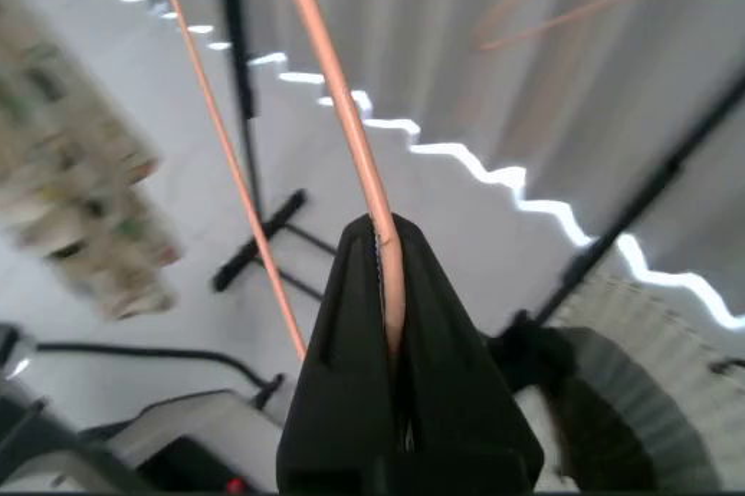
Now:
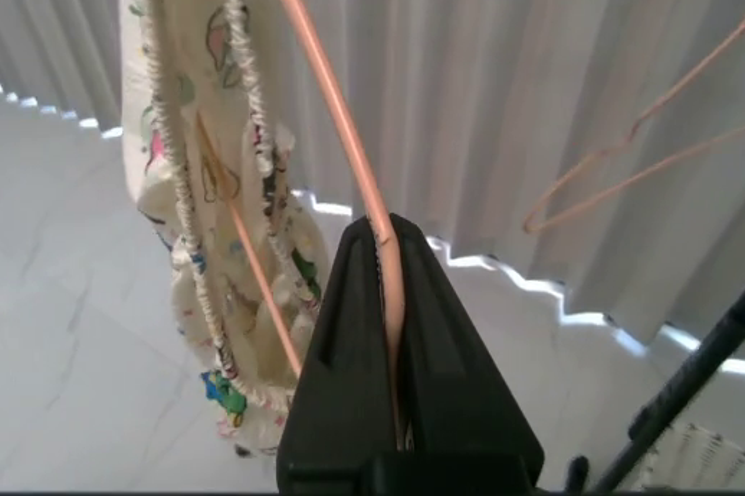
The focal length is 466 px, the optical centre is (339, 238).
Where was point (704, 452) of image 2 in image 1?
[621, 298]
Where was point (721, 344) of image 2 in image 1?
[647, 189]
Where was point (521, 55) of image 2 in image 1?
out of view
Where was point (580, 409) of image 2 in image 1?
[530, 272]
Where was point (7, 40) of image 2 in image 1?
out of view
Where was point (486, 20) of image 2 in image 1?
out of view
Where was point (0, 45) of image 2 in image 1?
out of view
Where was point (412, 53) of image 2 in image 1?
out of view
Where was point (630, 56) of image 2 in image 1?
out of view
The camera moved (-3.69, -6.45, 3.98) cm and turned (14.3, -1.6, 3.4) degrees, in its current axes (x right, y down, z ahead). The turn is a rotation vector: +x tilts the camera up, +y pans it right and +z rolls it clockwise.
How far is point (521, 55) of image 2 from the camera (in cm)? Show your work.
Match in image 1: out of view, so can't triangulate
Estimated depth ≈ 101.0 cm
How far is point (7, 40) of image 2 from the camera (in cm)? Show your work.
Match in image 1: out of view, so can't triangulate
Estimated depth ≈ 209.3 cm
